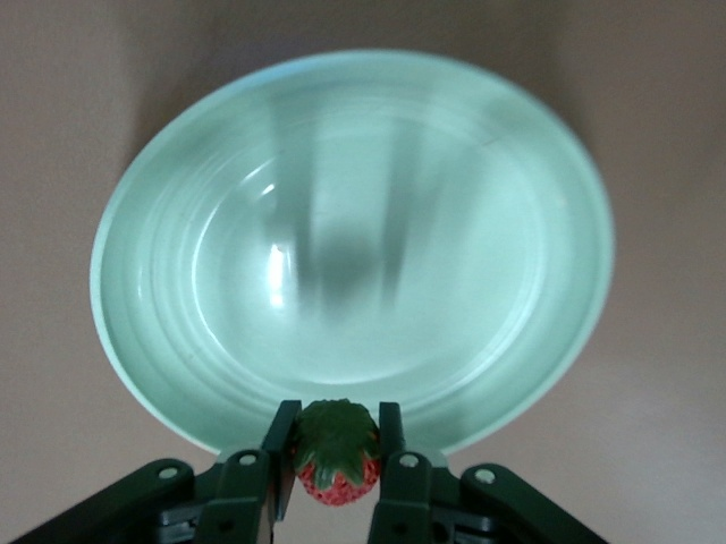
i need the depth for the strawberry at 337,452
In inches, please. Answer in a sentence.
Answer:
The strawberry at 337,452 sits 5.1 inches from the camera.
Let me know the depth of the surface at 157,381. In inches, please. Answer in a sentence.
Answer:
The z-distance from the camera to the surface at 157,381 is 7.4 inches.
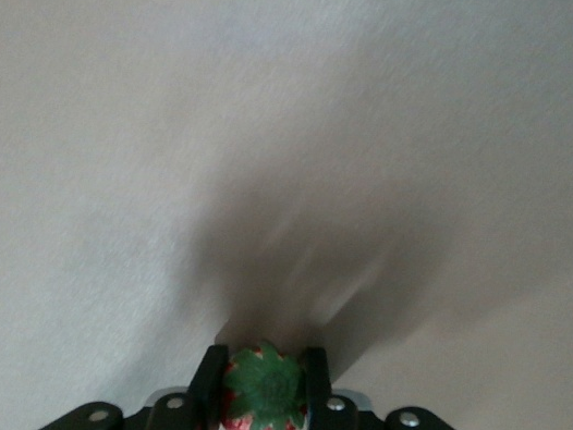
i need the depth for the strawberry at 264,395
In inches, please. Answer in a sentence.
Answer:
The strawberry at 264,395 sits 5.3 inches from the camera.
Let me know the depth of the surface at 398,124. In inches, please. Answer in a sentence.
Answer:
The z-distance from the camera to the surface at 398,124 is 5.1 inches.
